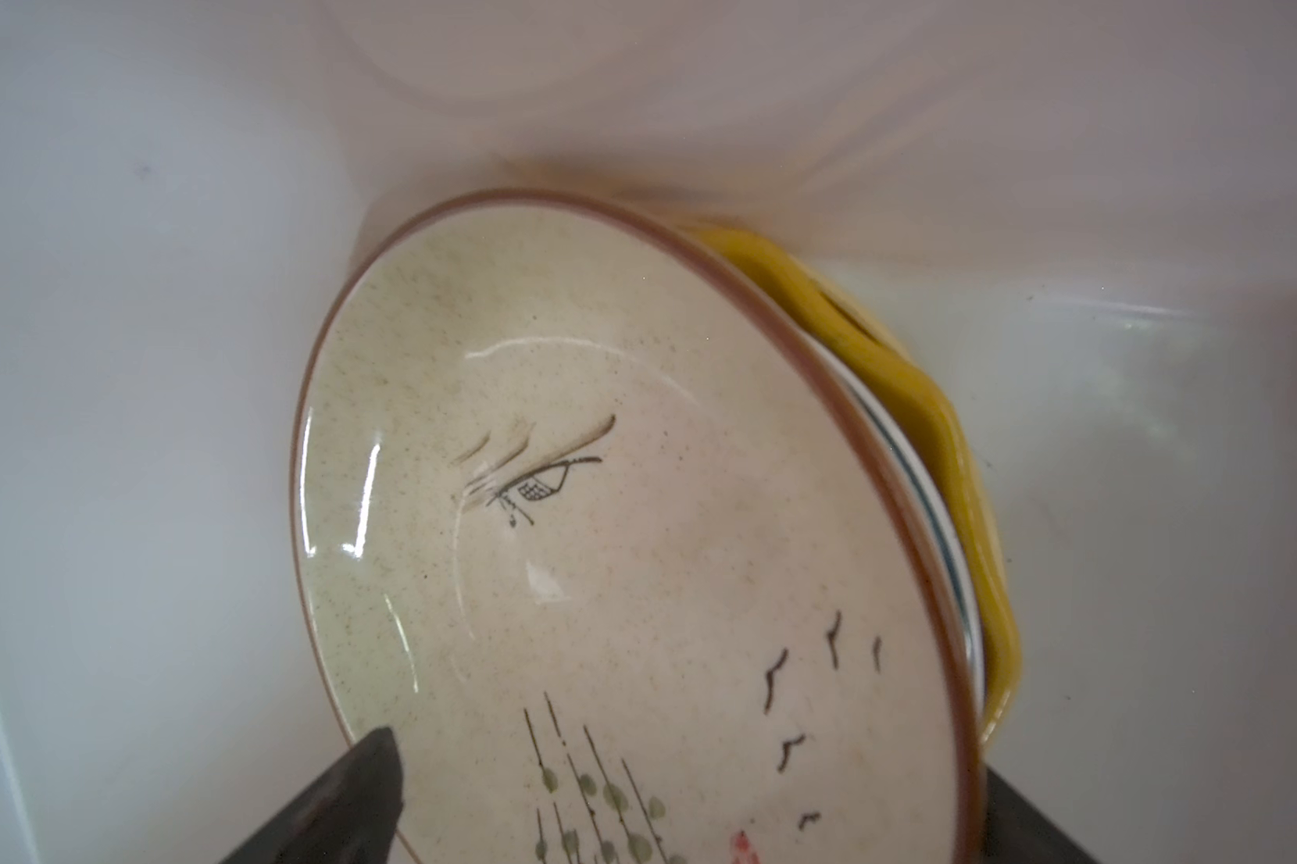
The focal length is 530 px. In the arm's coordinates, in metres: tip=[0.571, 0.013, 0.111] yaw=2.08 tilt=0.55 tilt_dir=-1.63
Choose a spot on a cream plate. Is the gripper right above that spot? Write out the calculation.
Cream plate: at (629, 584)
Spot straight below the gripper: (691, 694)
Offset right in the picture ≈ -0.019 m
Offset up in the picture ≈ 0.017 m
Picture right, in the arm's axes = (cos(yaw), sin(yaw)) = (cos(2.08), sin(2.08)) = (-0.487, 0.873)
Picture up, in the arm's axes = (-sin(yaw), cos(yaw)) = (-0.873, -0.487)
Move = offset right × picture right + offset up × picture up = -0.019 × (-0.487, 0.873) + 0.017 × (-0.873, -0.487) = (-0.006, -0.025) m
Target = tip + move = (0.571, 0.013) + (-0.006, -0.025) = (0.565, -0.012) m
Distance to move = √((-0.006)² + (-0.025)²) = 0.026 m
Lined up (within 0.02 m)? 0.026 ≥ 0.02, so no
